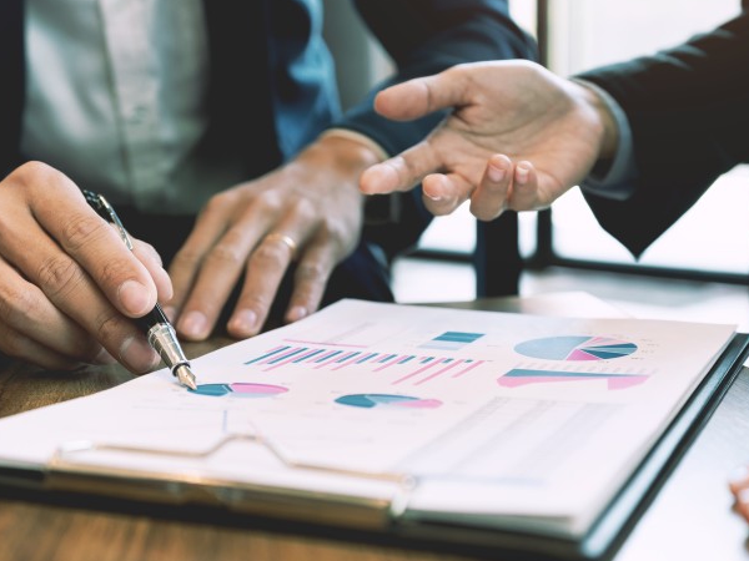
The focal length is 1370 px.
### how long is the clipboard clip at (229, 488)
Reply in plain English.
It's 4.1 inches long.

### Which sits closer to the camera, the black ballpoint pen at (157, 316) or the clipboard clip at (229, 488), in this frame? Reply in plain English.
The clipboard clip, by the look of it.

### What would you say the width of the black ballpoint pen at (157, 316) is? Reply in plain English.
0.4 inches, roughly.

